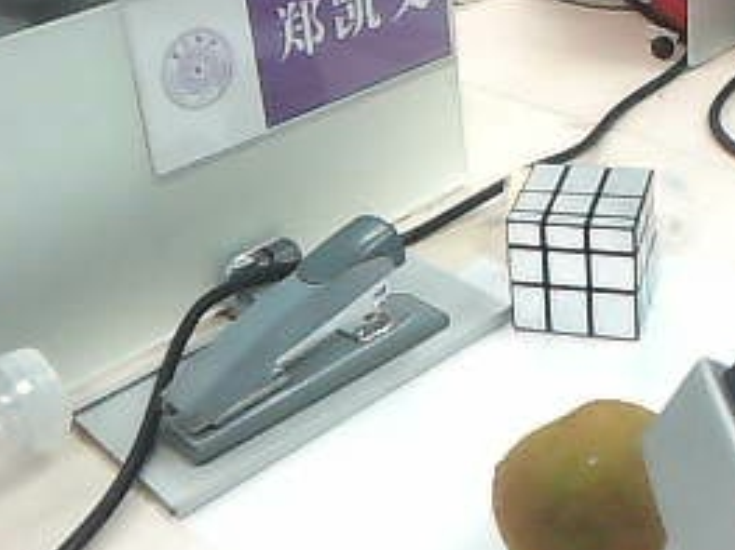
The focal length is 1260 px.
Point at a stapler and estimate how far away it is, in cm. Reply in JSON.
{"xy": [317, 330], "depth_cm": 53.2}
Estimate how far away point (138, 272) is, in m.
0.565
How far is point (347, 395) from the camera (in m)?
0.536
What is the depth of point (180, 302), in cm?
58.6
